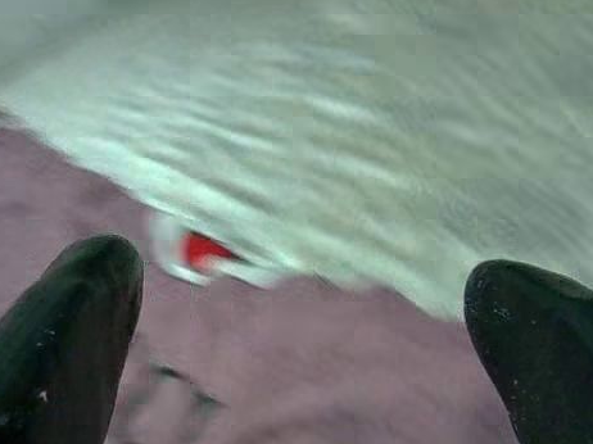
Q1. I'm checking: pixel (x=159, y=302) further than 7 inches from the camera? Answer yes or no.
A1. Yes.

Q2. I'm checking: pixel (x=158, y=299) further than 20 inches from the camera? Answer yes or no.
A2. No.

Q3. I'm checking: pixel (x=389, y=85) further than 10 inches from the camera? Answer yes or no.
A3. Yes.

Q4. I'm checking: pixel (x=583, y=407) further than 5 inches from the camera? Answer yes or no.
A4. No.

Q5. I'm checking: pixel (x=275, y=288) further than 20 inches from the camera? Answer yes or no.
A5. No.

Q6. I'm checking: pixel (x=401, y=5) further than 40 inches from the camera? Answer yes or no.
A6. No.

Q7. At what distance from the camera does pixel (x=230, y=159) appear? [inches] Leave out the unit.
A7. 16.8

